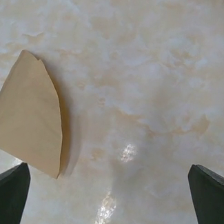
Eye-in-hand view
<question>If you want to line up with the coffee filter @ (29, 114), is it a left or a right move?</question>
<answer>Left.</answer>
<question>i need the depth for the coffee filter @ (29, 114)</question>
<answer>290mm.</answer>
